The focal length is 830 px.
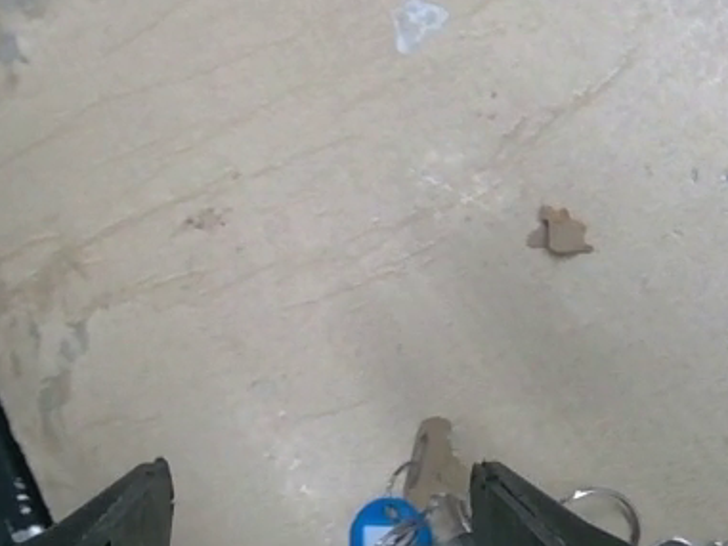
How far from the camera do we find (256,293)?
24.6 centimetres

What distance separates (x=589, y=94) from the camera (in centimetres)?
22.8

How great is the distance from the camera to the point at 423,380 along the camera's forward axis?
8.82 inches

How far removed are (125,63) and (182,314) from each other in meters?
0.09

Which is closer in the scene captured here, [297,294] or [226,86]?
[297,294]

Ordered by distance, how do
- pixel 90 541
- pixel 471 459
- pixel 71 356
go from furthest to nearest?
pixel 71 356
pixel 471 459
pixel 90 541

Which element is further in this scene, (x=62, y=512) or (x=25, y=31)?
(x=25, y=31)

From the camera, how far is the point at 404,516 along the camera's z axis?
216mm

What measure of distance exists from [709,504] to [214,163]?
0.17 metres

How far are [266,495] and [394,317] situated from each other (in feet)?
0.20

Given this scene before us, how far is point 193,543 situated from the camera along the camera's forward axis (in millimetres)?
234

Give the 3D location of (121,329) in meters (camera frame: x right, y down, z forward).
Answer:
(-0.077, 0.018, 0.258)

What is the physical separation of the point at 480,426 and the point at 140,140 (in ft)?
0.47

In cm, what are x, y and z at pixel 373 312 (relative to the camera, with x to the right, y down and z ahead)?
(0.2, 1.1, 23.3)

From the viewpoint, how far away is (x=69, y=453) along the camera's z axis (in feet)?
0.83

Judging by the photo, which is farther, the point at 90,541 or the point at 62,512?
the point at 62,512

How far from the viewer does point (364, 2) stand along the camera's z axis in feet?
0.84

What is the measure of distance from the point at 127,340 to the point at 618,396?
0.480 ft

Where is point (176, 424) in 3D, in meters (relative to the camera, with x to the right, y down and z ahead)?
(-0.056, 0.046, 0.245)

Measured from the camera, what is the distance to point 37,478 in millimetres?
256

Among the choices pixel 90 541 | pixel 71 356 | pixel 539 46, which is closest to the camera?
pixel 90 541

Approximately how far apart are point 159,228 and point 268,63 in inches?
2.44

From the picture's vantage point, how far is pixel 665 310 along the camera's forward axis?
20.9cm
